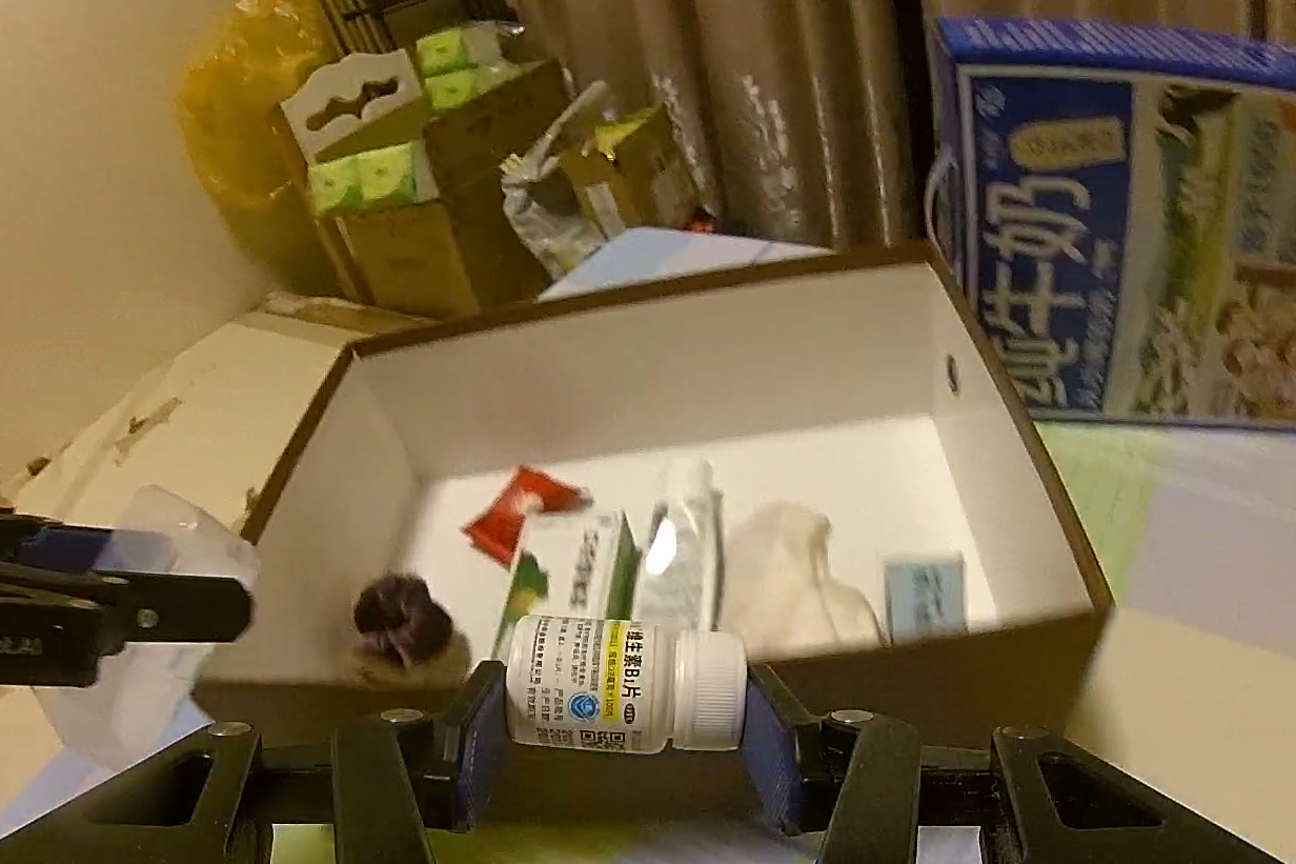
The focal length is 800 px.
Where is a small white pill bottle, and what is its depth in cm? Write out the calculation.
Location: (587, 684)
Opposite edges: (506, 679), (744, 693)
Size in the image = sqrt((744 - 506)**2 + (693 - 679)**2) = 238 px
True size ~ 3.8 cm
Depth = focal length * true size / size in the image = 800 * 3.8 / 238 = 12.8 cm
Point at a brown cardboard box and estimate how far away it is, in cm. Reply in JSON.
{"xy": [628, 176], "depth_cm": 109.5}
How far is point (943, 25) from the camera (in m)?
0.33
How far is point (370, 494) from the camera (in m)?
0.45
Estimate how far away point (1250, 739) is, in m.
0.26
